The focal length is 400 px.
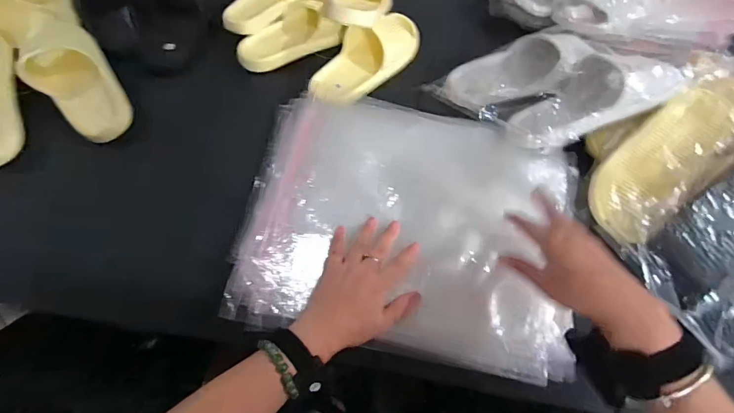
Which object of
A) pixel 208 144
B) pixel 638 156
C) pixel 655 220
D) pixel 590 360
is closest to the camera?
pixel 590 360

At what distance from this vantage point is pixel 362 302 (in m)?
0.48

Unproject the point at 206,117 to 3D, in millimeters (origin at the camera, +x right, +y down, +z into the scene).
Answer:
(-297, -165, 731)

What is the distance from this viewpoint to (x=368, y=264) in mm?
501

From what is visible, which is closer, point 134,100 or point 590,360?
point 590,360

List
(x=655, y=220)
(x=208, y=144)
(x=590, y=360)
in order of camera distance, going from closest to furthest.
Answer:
1. (x=590, y=360)
2. (x=655, y=220)
3. (x=208, y=144)

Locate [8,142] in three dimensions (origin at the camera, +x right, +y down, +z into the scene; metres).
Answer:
(-0.532, -0.095, 0.587)

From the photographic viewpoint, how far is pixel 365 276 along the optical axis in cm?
49.4

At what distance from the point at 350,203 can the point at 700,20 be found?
0.71 m

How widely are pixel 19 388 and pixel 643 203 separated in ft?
3.02

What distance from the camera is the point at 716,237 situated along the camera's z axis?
1.429 feet

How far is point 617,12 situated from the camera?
0.64 m

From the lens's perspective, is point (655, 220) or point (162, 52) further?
point (162, 52)

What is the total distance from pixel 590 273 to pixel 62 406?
74.9cm

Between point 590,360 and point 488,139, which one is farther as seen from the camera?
point 488,139

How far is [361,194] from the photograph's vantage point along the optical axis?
54.9 cm

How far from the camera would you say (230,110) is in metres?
0.77

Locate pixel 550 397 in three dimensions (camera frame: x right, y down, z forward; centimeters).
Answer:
(22.2, 23.1, 47.8)

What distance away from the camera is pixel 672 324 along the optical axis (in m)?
0.32

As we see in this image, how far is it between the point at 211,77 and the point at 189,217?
0.853 feet

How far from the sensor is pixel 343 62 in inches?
26.34

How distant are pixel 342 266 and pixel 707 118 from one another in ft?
1.72

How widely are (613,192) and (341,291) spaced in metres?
0.37
